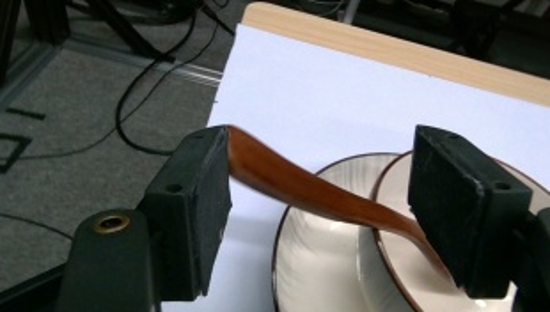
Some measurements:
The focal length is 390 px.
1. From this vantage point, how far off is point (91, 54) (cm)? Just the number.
129.6
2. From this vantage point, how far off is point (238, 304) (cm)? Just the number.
19.6
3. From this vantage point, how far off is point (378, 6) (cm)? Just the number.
198.5
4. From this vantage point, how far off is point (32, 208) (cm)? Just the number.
90.2
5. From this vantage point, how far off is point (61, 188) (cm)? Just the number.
94.9
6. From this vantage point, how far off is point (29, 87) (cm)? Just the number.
114.2
